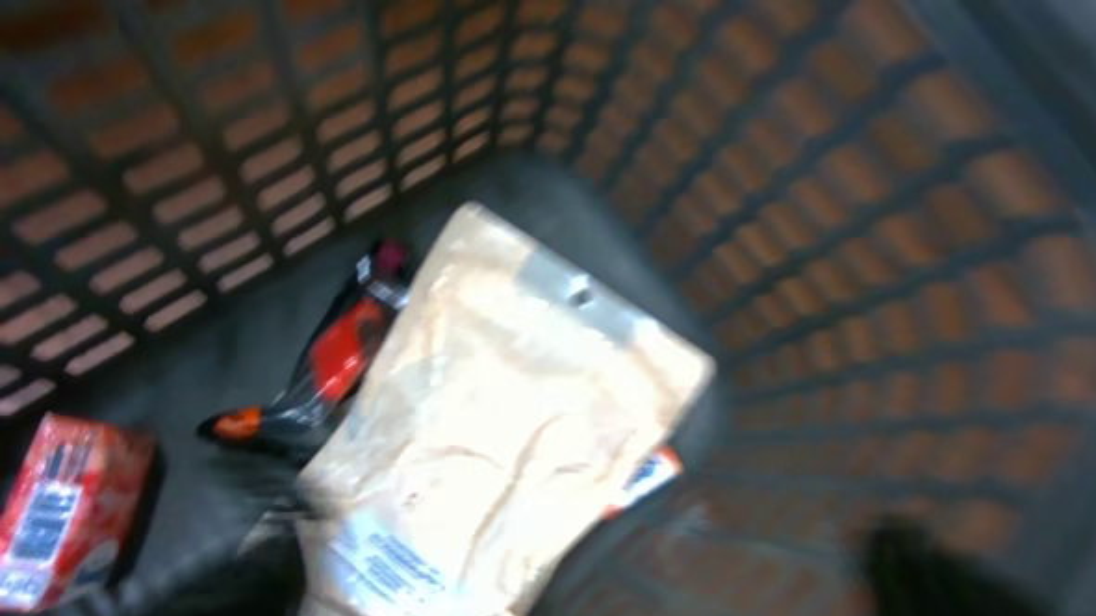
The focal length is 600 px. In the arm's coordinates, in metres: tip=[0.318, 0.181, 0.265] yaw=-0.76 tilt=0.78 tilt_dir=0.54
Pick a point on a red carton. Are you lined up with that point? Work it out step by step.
Red carton: pixel (88, 461)
Going straight down, the gripper lands at: (478, 526)
Error right in the picture ≈ -0.161 m
Error up in the picture ≈ 0.024 m
Picture right, in the arm's axes = (cos(yaw), sin(yaw)) = (cos(-0.76), sin(-0.76)) = (0.725, -0.689)
Picture up, in the arm's axes = (-sin(yaw), cos(yaw)) = (0.689, 0.725)
Move = error right · picture right + error up · picture up = -0.161 · (0.725, -0.689) + 0.024 · (0.689, 0.725) = (-0.100, 0.128) m
New position = tip + move = (0.318, 0.181) + (-0.100, 0.128) = (0.218, 0.309) m
Distance to move = √((-0.100)² + 0.128²) = 0.162 m
Lined up (within 0.02 m)? 0.162 ≥ 0.02, so no
